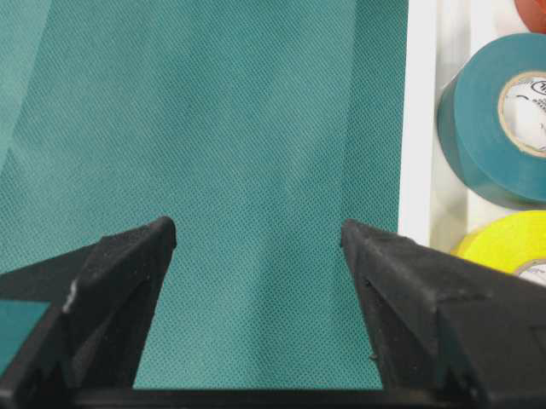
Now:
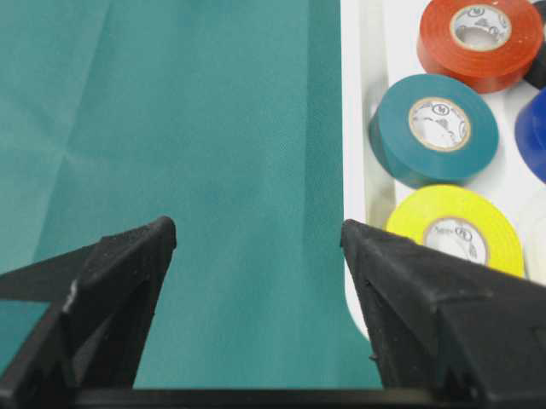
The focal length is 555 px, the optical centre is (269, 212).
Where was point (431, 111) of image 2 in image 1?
[530, 89]
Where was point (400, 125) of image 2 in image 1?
[484, 111]
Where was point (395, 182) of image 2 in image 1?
[468, 195]
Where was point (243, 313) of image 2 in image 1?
[248, 378]
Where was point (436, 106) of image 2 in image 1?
[538, 84]
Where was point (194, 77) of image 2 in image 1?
[195, 27]
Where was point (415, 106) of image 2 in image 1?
[510, 82]
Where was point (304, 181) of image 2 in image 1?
[342, 186]
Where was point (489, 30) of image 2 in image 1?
out of view
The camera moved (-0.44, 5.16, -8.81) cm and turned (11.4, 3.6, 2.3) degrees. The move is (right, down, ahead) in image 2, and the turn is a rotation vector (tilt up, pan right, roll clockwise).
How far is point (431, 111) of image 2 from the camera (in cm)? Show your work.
Match in image 1: (530, 89)
Lens distortion: small
Corrected for the turn = (530, 89) rotated by (-11.4, -3.6, -2.3) degrees = (480, 194)
Shift in y = 194 − 111 = 83 px
Pixels from centre = 194 − 212 = -18 px
Depth = (focal length × move down − pixels from centre × move ahead) ÷ shift = (555 × 5.16 − (-18) × (-8.81)) ÷ 83 = (2863.8 − 158.58) ÷ 83 = 2705.22 ÷ 83 = 32.6 cm
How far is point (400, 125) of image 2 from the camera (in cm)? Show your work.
Match in image 1: (484, 111)
Lens distortion: small
Corrected for the turn = (484, 111) rotated by (-11.4, -3.6, -2.3) degrees = (440, 216)
Shift in y = 216 − 125 = 91 px
Pixels from centre = 216 − 212 = 4 px
Depth = (focal length × move down − pixels from centre × move ahead) ÷ shift = (555 × 5.16 − 4 × (-8.81)) ÷ 91 = (2863.8 − (-35.24)) ÷ 91 = 2899.04 ÷ 91 = 31.9 cm
